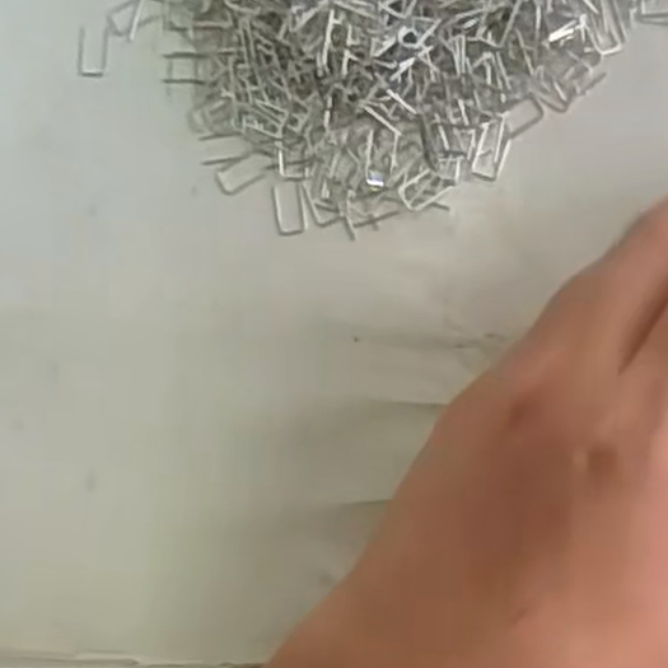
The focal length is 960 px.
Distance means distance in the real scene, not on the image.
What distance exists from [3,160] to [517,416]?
18.6 centimetres

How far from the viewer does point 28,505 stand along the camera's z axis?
296 mm

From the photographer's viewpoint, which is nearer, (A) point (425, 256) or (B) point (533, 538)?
(B) point (533, 538)

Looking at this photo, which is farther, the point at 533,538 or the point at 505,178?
the point at 505,178

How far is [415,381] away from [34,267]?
0.121 m

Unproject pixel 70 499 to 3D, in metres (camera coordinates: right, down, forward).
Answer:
(-0.077, 0.049, 0.293)

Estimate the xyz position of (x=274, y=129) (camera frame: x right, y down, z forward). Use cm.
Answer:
(-1.7, -6.0, 29.2)

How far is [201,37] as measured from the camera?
301 mm

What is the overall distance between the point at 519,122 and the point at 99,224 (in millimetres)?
130

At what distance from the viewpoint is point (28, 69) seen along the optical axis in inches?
12.28

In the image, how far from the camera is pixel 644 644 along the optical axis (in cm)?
20.5

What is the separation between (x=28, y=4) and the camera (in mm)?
313

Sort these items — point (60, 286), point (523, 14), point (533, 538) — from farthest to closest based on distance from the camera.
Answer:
point (60, 286), point (523, 14), point (533, 538)

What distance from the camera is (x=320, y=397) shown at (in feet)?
0.944

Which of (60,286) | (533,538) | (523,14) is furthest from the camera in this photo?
(60,286)

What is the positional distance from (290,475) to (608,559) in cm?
11.4

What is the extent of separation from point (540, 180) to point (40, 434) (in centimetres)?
16.7

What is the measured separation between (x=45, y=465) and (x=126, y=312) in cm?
5.1

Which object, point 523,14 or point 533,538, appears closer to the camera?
point 533,538

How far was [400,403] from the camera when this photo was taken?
0.283 m

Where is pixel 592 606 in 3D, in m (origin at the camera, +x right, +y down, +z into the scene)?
(0.055, 0.058, 0.198)

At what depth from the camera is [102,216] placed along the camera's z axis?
0.998 feet

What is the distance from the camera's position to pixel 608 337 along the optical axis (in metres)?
0.212
